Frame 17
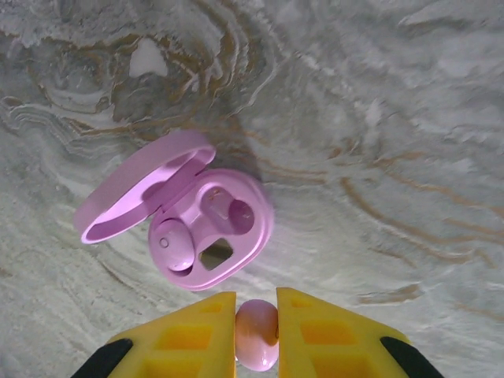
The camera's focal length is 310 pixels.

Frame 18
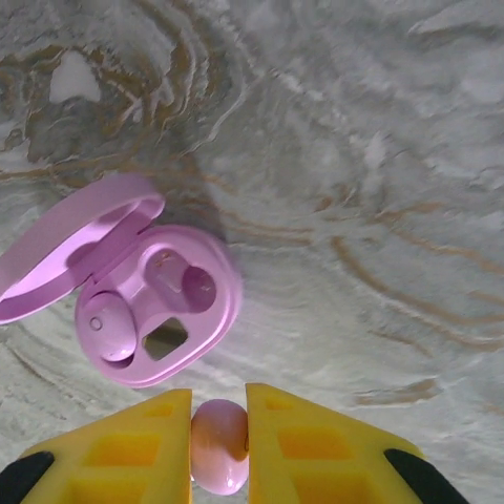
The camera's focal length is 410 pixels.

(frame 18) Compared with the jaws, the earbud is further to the left in the image.
